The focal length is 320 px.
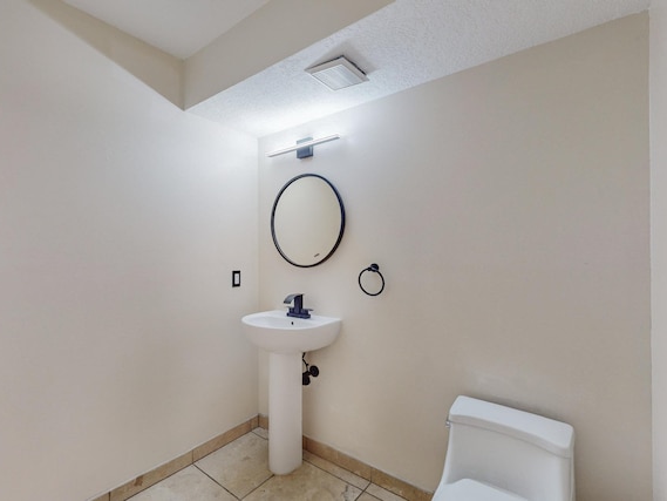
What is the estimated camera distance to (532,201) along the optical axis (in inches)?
57.2

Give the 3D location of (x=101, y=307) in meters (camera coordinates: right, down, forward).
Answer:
(-1.21, 0.30, 1.64)

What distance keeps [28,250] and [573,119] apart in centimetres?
242

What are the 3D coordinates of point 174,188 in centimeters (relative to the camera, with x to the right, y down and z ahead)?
(-99, -38, 197)

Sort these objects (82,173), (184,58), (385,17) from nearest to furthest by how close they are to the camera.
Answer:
(385,17), (82,173), (184,58)

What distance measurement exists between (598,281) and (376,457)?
145 cm

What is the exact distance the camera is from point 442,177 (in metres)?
1.68

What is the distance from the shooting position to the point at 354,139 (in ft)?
6.47

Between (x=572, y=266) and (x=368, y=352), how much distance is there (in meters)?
1.09

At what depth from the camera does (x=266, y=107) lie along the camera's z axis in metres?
1.99

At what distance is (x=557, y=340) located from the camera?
140 cm

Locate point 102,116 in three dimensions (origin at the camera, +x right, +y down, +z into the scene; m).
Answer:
(-1.21, -0.70, 1.64)

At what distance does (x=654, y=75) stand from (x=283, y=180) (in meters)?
1.89

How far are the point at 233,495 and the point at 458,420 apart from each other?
1.29m

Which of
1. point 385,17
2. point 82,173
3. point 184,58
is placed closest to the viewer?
point 385,17

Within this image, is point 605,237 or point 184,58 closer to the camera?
point 605,237

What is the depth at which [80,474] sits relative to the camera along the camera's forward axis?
1.55 metres

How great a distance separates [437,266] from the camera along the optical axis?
1686mm

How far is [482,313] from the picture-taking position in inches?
61.6

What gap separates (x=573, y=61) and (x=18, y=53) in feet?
7.84

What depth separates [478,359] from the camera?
5.14ft

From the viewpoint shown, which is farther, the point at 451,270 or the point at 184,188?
the point at 184,188

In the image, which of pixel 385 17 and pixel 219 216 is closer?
pixel 385 17
